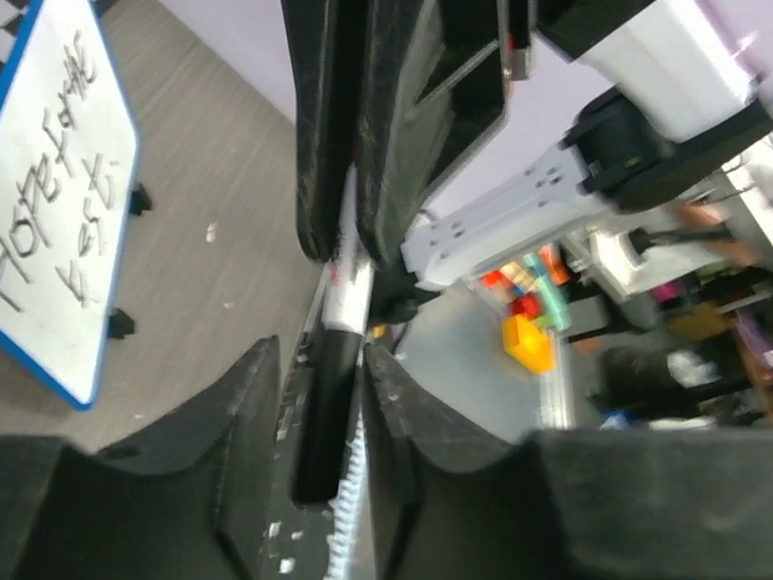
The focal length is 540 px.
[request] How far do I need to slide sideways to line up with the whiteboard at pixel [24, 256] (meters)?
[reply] That's 0.18 m left.
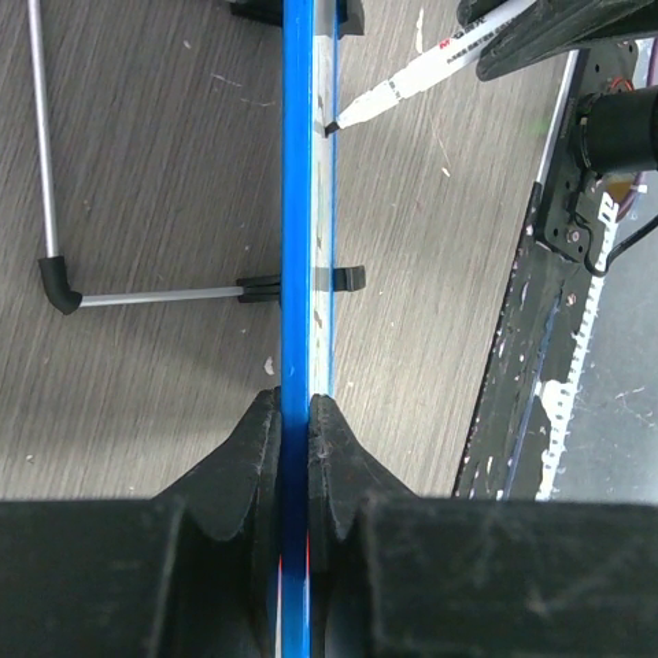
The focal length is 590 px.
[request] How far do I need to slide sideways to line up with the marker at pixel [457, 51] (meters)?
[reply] That's 0.05 m right.
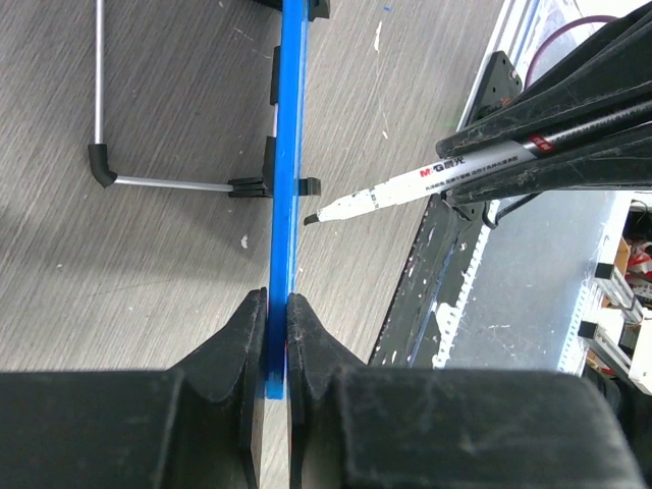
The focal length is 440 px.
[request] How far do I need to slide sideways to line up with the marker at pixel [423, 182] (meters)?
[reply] That's 0.05 m right.
